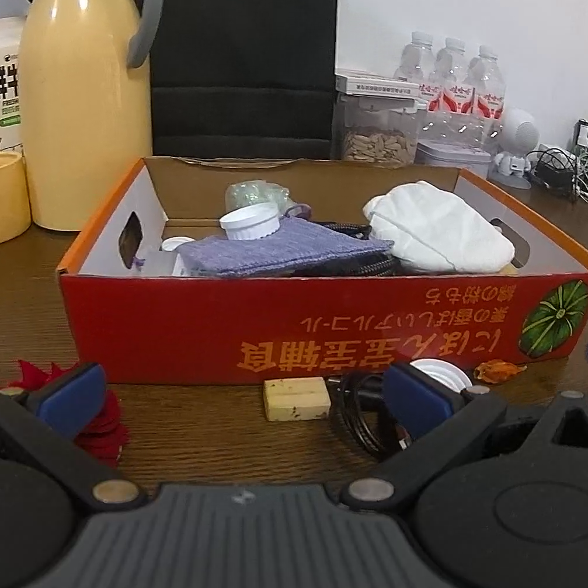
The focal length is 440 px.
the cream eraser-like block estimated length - 3.3cm
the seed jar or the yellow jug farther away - the seed jar
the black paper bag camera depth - 48.8cm
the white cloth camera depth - 26.8cm
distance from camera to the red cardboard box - 21.6cm
